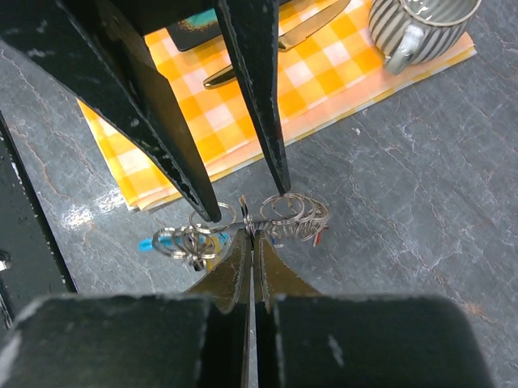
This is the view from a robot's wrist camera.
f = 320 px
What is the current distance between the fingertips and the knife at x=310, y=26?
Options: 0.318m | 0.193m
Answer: 0.318m
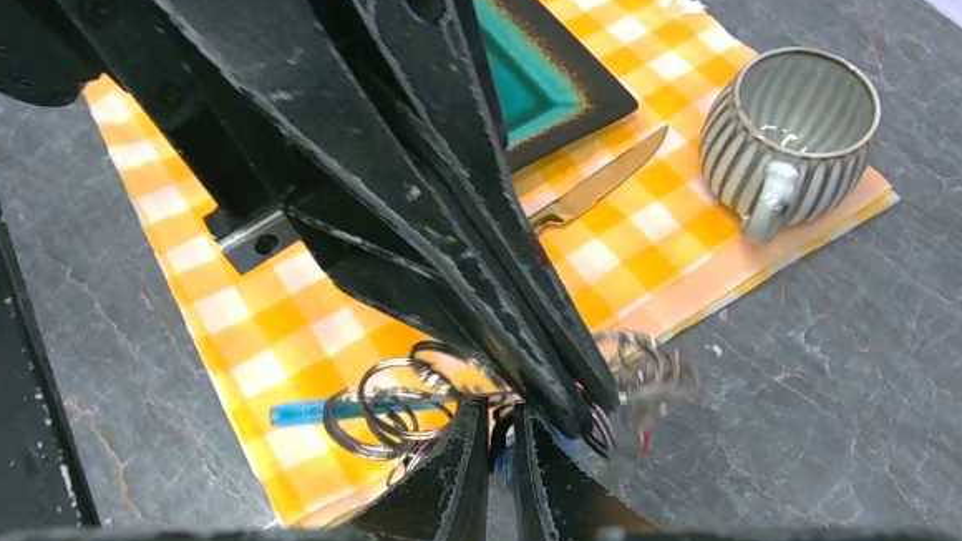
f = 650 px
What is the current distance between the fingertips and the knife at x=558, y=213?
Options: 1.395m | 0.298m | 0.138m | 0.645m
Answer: 0.298m
